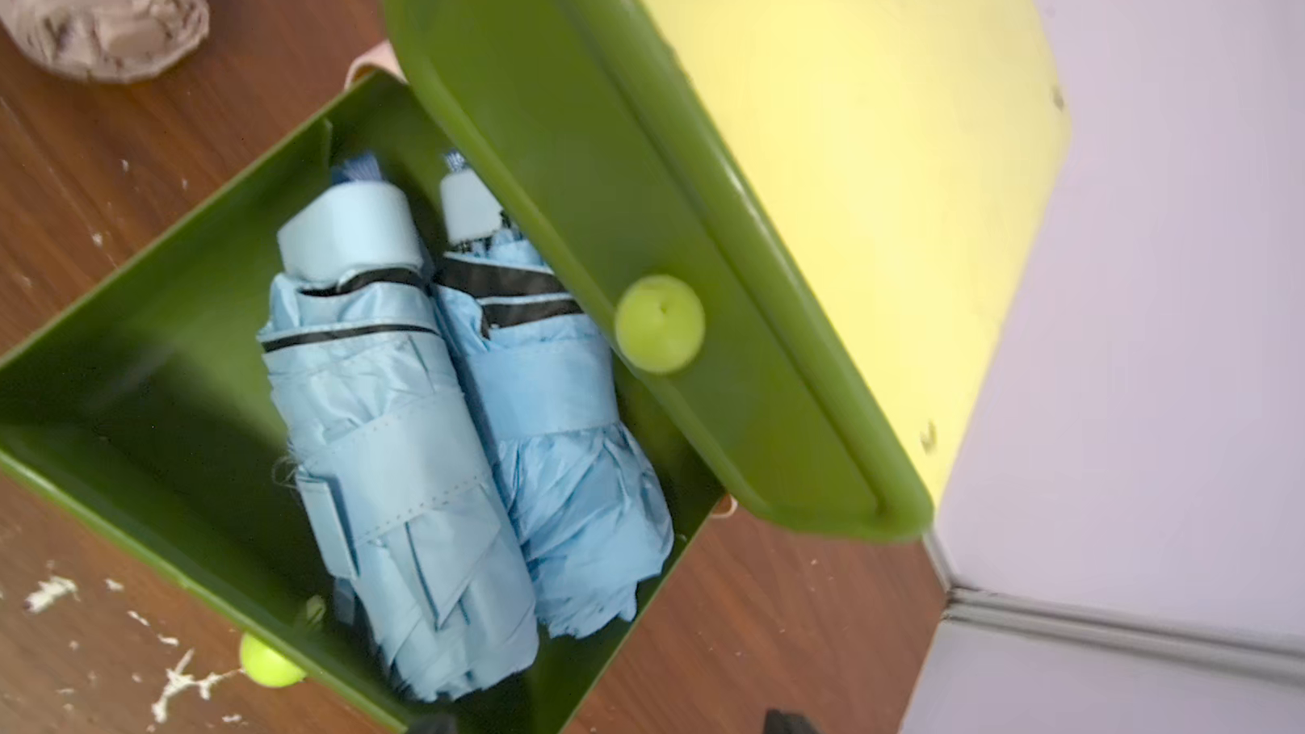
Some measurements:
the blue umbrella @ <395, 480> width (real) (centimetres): 5.8
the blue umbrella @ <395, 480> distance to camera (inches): 6.8
